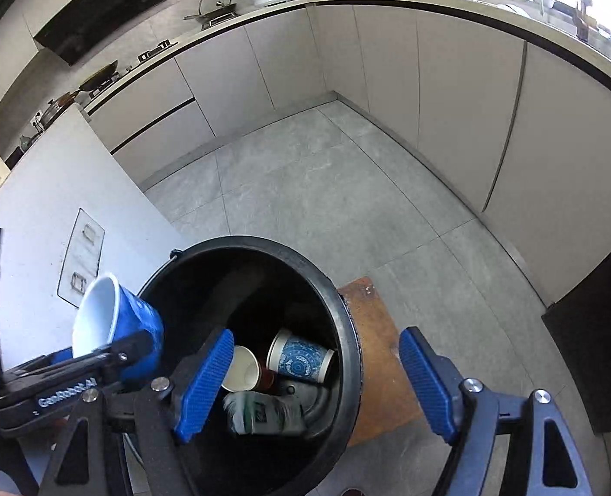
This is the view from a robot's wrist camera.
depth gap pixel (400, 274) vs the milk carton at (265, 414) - 25 inches
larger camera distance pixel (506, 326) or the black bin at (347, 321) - Pixel (506, 326)
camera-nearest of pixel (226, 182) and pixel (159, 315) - Pixel (159, 315)
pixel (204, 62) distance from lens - 48 inches
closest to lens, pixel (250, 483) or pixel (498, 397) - Pixel (498, 397)
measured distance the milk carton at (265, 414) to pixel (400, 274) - 30 inches
